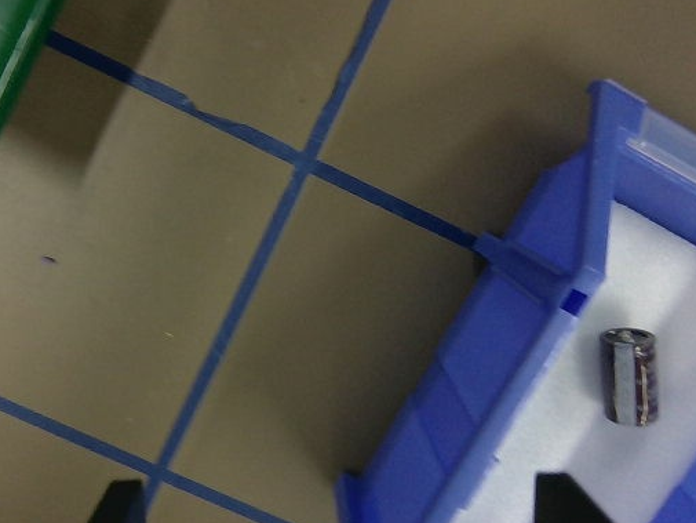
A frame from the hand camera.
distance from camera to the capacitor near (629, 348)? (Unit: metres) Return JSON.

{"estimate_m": 0.401}

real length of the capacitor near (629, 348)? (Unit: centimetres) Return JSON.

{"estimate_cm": 6.3}

